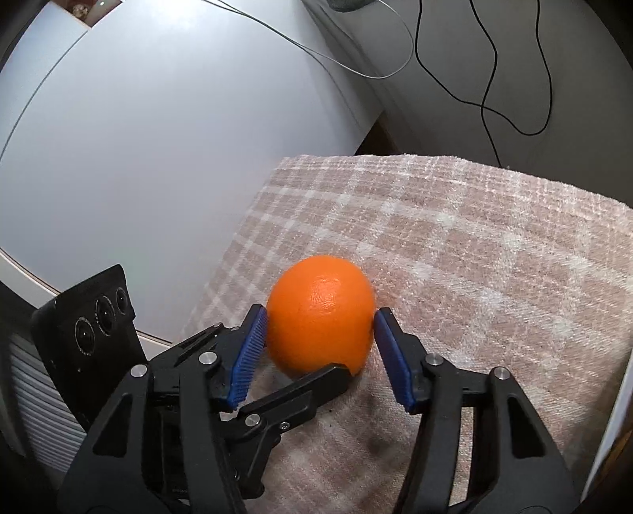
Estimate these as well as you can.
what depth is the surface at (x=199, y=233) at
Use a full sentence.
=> The distance from the camera to the surface at (x=199, y=233) is 313 millimeters.
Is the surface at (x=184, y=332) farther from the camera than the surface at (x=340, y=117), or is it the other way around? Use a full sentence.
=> Of the surface at (x=184, y=332) and the surface at (x=340, y=117), the one with the larger depth is the surface at (x=340, y=117).
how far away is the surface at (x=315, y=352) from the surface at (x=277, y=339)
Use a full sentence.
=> The distance separating the surface at (x=277, y=339) and the surface at (x=315, y=352) is roughly 21 millimeters.
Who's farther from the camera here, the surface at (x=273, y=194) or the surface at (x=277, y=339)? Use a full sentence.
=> From the camera's viewpoint, the farther of the surface at (x=273, y=194) and the surface at (x=277, y=339) is the surface at (x=273, y=194).
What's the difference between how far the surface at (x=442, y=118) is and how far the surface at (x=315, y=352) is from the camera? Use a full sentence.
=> The surface at (x=442, y=118) is more remote from the camera than the surface at (x=315, y=352) by 280 millimeters.
